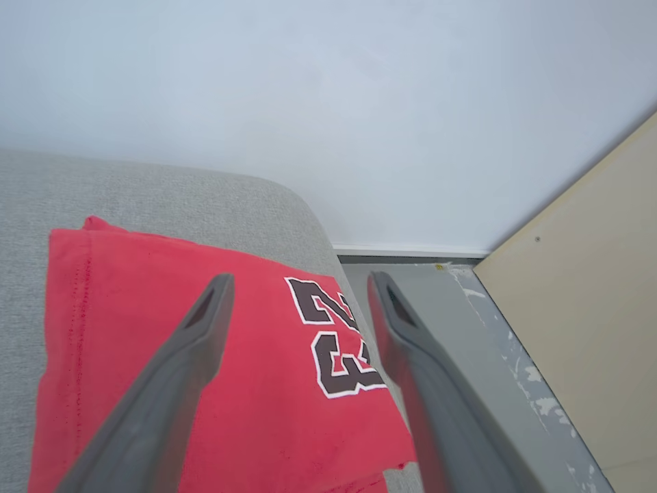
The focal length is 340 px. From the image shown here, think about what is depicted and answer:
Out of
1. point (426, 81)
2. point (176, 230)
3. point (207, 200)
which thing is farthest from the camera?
point (426, 81)

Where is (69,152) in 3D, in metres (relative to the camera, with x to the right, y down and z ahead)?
(-0.341, -0.125, 0.429)

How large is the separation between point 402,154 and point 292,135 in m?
0.20

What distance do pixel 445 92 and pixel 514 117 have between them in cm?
16.7

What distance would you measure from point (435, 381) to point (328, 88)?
1.565ft

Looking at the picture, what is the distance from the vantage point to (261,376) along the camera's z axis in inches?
7.11

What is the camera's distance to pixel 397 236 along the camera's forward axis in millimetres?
774

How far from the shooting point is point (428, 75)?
0.51m

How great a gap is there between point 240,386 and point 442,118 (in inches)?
21.33

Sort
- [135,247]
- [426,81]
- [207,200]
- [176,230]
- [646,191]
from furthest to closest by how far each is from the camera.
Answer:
[646,191]
[426,81]
[207,200]
[176,230]
[135,247]

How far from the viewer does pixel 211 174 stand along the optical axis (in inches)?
15.32

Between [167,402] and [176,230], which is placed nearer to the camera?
[167,402]

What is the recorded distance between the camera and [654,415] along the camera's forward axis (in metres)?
0.73

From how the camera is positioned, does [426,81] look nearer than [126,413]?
No

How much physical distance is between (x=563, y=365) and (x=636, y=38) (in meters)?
0.74

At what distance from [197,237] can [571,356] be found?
985 mm

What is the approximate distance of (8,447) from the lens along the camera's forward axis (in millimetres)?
148

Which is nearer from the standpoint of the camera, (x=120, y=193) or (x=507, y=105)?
(x=120, y=193)

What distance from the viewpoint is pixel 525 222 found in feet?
2.95

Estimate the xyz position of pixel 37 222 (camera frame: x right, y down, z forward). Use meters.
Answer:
(-0.220, -0.018, 0.241)

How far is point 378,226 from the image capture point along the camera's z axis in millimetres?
728

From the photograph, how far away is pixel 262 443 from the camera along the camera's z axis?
162 mm

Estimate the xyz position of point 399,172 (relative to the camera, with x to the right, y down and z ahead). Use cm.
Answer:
(12.8, -13.5, 63.1)
